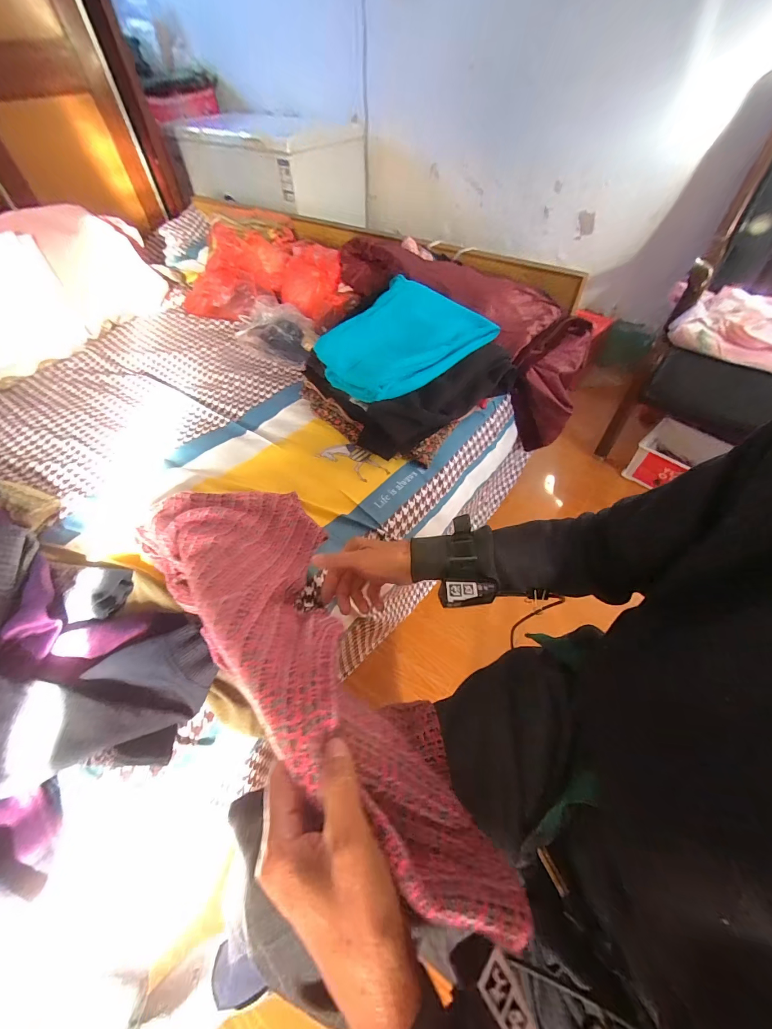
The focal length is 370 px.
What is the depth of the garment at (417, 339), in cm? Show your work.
Edge pixels: (332, 387), (459, 303)
Real span ≈ 31.6 cm
Span in pixels = √((459 − 332)² + (387 − 303)²) = 152 px
Distance from the camera = focal length × real span ÷ span in pixels = 370 × 31.6 ÷ 152 = 76.9 cm
